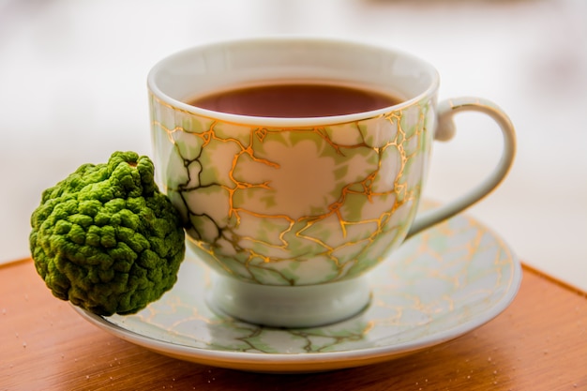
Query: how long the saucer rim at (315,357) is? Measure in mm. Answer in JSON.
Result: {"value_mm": 124}
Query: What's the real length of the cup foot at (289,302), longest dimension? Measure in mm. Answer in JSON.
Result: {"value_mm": 53}
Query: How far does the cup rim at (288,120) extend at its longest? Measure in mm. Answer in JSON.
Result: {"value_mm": 88}
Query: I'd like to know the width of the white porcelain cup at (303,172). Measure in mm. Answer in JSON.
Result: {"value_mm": 91}
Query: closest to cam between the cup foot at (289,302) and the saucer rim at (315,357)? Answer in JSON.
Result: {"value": "saucer rim"}
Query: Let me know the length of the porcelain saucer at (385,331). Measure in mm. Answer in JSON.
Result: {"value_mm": 144}
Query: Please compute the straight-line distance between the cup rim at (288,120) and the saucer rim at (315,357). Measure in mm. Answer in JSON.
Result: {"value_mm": 71}
